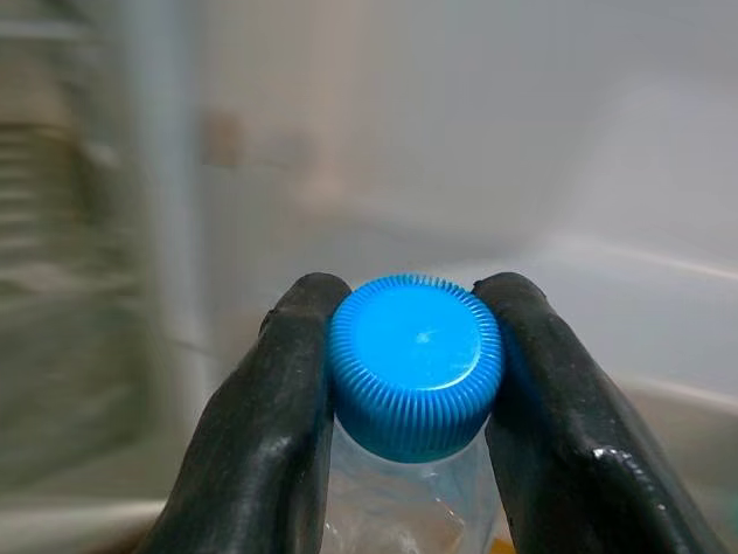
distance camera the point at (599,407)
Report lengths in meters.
The range from the camera to the point at (599,407) is 0.060 meters.
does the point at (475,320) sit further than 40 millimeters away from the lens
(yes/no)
yes
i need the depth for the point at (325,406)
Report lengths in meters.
The range from the camera to the point at (325,406) is 0.067 meters.
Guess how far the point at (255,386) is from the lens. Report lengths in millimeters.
From the lens, the point at (255,386) is about 62 millimeters away.
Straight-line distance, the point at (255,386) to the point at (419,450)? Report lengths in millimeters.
distance from the point at (255,386) to the point at (419,450) is roughly 28 millimeters
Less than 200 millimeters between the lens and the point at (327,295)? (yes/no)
yes
